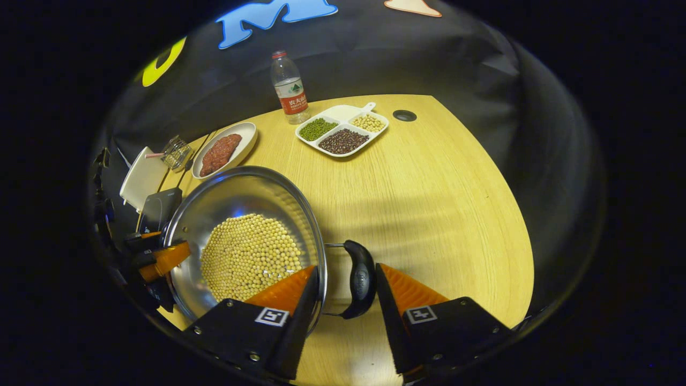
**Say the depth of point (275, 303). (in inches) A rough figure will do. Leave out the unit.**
3

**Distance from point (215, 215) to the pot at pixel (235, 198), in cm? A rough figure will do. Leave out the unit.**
6

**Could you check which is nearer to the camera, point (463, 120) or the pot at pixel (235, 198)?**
pot at pixel (235, 198)

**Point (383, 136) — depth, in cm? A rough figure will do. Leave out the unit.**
30

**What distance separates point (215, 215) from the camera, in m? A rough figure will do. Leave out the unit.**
0.22

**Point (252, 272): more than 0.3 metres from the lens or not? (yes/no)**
no

